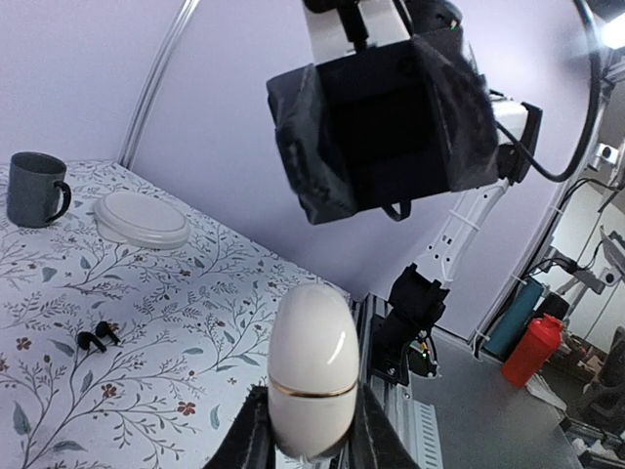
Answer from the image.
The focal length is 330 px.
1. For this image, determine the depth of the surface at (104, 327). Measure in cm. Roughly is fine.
29
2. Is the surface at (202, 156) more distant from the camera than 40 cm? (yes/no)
yes
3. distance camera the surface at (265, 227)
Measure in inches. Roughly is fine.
31
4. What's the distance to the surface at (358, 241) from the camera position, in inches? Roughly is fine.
29
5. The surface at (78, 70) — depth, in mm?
535
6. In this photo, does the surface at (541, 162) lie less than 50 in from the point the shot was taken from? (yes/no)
yes
